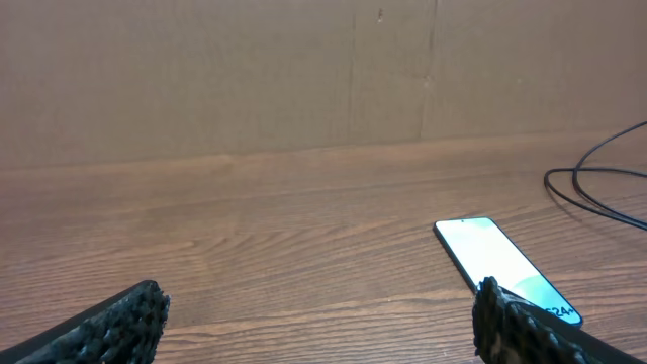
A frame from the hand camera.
Should you shift left or right to be lined up with the phone at <486, 256>?
Options: right | left
Answer: right
Is the phone at <486, 256> beyond where the jaws end up after a 9.4 cm advance along their pointing direction?
Options: No | Yes
Answer: Yes
